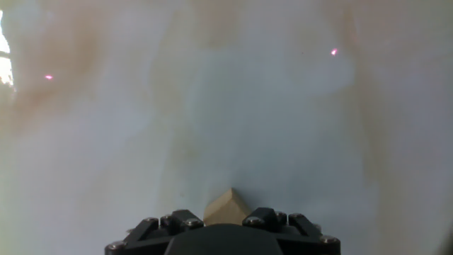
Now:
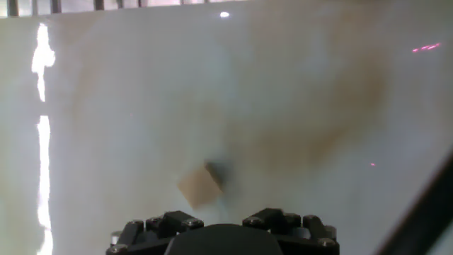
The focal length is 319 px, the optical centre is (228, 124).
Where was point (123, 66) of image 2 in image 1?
out of view
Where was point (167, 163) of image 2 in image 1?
out of view
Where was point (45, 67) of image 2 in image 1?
out of view
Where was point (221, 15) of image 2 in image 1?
out of view
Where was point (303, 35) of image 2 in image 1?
out of view
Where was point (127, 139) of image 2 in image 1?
out of view
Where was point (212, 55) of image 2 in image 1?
out of view
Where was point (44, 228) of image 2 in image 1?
out of view
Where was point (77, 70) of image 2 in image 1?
out of view
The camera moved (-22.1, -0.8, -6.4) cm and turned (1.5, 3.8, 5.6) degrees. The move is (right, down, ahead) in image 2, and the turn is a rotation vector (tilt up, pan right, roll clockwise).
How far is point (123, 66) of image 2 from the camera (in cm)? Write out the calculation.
In image 1: out of view, so can't triangulate
Depth by eye: about 31.0 cm
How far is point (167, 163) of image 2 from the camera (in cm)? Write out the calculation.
In image 1: out of view, so can't triangulate
Depth by eye: about 31.8 cm
